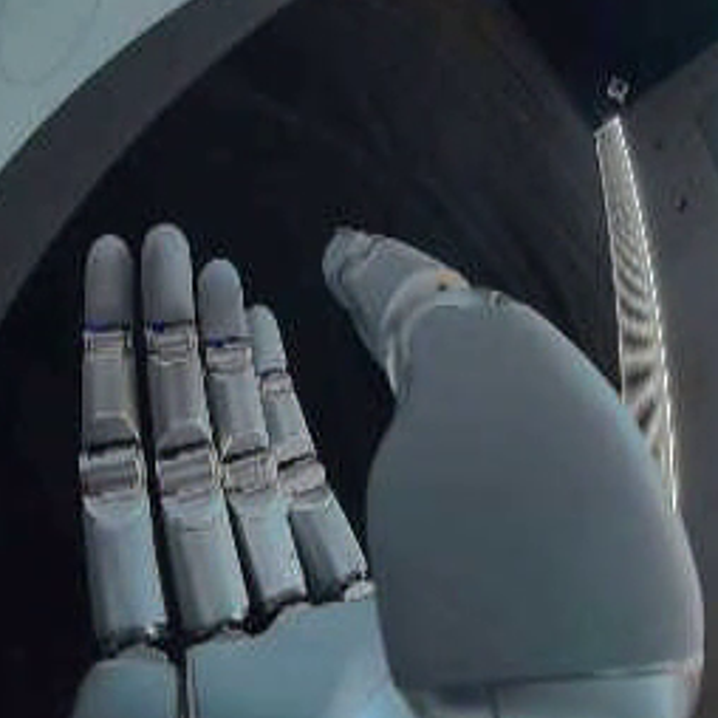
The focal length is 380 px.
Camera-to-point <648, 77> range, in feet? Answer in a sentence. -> The depth of point <648, 77> is 6.6 feet.
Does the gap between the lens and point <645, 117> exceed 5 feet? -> Yes.
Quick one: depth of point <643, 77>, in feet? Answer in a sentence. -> The camera sees point <643, 77> at a depth of 6.7 feet.
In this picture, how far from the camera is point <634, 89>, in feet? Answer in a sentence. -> The camera is separated from point <634, 89> by 7.0 feet.
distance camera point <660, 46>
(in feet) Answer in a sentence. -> The distance between the lens and point <660, 46> is 5.9 feet.
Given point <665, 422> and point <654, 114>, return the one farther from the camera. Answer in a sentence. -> In this photo, of point <665, 422> and point <654, 114>, the more distant one is point <654, 114>.
